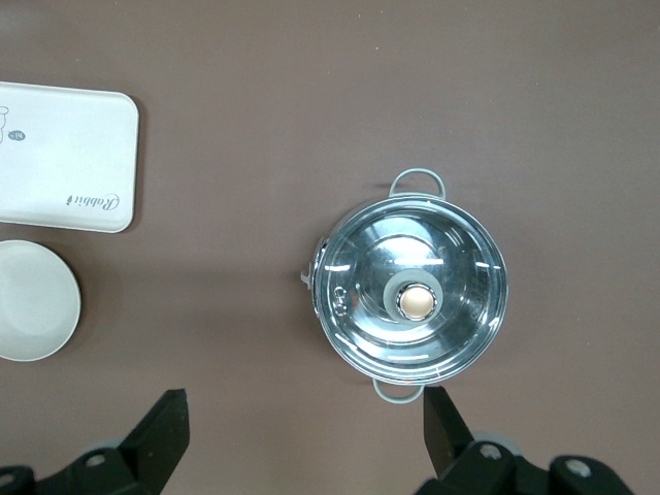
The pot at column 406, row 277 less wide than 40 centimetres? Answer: Yes.
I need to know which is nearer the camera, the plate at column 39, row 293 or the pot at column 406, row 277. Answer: The pot is the nearer one.
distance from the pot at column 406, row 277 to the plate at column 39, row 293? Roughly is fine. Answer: I'd say 60 centimetres.
